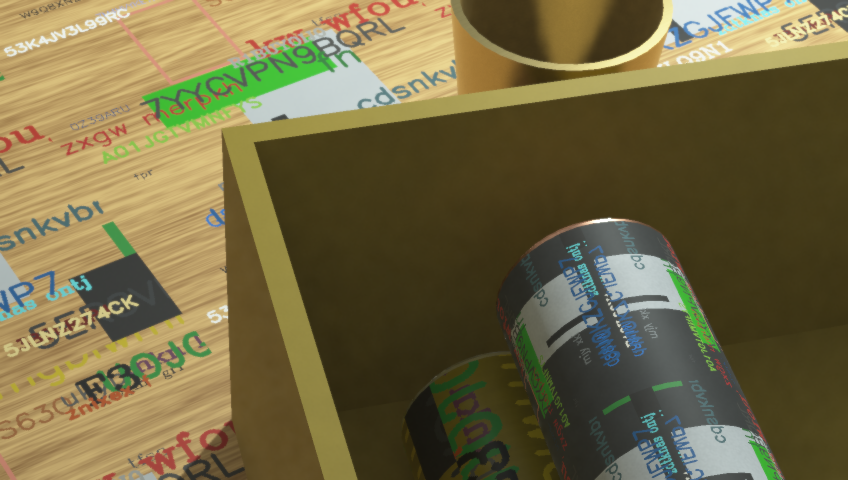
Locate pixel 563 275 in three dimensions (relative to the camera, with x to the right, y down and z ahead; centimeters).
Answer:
(3.7, 0.9, 54.7)

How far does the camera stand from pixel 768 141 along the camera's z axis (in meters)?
0.604

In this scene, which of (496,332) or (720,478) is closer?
(720,478)

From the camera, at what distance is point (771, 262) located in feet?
2.109

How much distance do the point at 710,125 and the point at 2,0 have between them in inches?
12.44

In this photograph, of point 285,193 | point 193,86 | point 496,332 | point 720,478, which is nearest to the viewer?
point 720,478

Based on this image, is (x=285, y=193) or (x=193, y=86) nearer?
(x=285, y=193)

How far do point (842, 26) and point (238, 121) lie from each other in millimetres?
240

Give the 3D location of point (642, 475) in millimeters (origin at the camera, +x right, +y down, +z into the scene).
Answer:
(54, 58, 502)

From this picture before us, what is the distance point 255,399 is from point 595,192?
0.384 feet

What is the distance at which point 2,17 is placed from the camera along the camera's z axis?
0.777m

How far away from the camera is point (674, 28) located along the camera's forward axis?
2.590ft

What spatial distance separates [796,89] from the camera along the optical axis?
59.2 centimetres

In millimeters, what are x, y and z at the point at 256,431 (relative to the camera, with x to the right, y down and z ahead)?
(-48, 54, 581)

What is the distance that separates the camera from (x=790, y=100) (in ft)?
1.950

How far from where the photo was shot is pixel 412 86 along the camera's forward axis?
0.758 meters

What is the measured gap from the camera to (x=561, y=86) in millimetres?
574

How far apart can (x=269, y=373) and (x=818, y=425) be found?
19.8 centimetres

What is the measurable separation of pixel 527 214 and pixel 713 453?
0.121m

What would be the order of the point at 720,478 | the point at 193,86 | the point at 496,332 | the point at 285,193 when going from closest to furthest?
the point at 720,478, the point at 285,193, the point at 496,332, the point at 193,86

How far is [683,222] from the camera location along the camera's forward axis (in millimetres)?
619

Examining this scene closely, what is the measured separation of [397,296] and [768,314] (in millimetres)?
130

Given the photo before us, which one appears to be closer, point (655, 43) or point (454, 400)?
point (454, 400)
